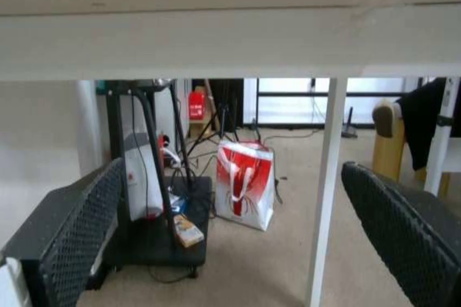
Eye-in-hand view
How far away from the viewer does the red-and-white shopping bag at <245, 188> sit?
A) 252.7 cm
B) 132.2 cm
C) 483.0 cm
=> B)
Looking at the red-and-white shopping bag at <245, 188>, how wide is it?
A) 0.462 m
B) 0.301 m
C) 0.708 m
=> B)
